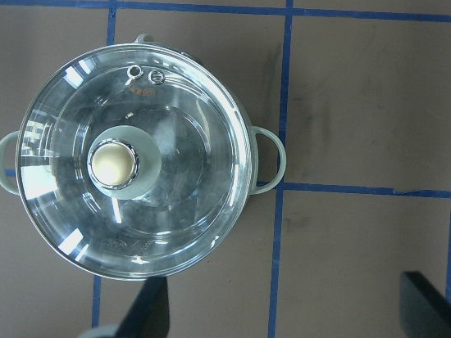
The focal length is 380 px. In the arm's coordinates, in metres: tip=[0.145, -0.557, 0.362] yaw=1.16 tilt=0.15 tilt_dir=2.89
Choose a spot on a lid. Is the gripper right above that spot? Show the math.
Lid: at (133, 157)
Going straight down, the gripper lands at: (269, 197)
Offset right in the picture ≈ -0.120 m
Offset up in the picture ≈ 0.056 m
Picture right, in the arm's axes = (cos(yaw), sin(yaw)) = (cos(1.16), sin(1.16)) = (0.399, 0.917)
Picture up, in the arm's axes = (-sin(yaw), cos(yaw)) = (-0.917, 0.399)
Move = offset right × picture right + offset up × picture up = -0.120 × (0.399, 0.917) + 0.056 × (-0.917, 0.399) = (-0.099, -0.088) m
Target = tip + move = (0.145, -0.557) + (-0.099, -0.088) = (0.046, -0.645) m
Distance to move = √((-0.099)² + (-0.088)²) = 0.132 m
Lined up (within 0.02 m)? 0.132 ≥ 0.02, so no
